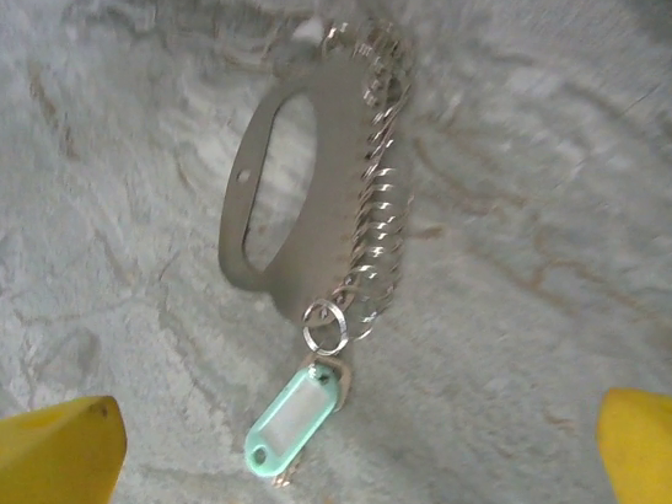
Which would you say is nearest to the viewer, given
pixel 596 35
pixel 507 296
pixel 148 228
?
pixel 507 296

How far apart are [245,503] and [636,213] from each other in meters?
0.19

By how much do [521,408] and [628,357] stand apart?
4.2 centimetres

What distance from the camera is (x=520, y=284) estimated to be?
0.615 feet

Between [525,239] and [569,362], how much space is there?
0.166 ft

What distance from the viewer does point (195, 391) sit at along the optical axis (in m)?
0.22

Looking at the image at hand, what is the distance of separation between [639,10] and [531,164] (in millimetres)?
95

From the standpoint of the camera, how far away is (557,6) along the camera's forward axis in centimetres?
22.8

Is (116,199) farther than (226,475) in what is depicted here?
Yes

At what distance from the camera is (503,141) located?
0.695 ft

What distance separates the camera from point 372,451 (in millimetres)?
183

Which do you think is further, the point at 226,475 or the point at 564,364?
the point at 226,475

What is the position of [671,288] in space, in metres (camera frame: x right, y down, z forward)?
(0.122, 0.013, 0.169)

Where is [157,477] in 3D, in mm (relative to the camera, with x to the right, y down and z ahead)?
(-75, 95, 208)

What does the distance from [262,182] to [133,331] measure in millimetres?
97

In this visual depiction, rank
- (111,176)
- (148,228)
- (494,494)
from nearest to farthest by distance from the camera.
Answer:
1. (494,494)
2. (148,228)
3. (111,176)

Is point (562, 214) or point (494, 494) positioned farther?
point (562, 214)

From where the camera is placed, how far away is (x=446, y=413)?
18.0cm

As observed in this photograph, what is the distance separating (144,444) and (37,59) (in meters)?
0.30

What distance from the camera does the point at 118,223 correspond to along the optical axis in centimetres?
26.9

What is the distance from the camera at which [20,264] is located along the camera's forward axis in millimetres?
282

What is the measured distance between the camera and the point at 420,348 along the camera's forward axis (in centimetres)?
19.1

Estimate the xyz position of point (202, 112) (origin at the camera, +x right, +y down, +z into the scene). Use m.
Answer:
(-0.078, -0.082, 0.281)
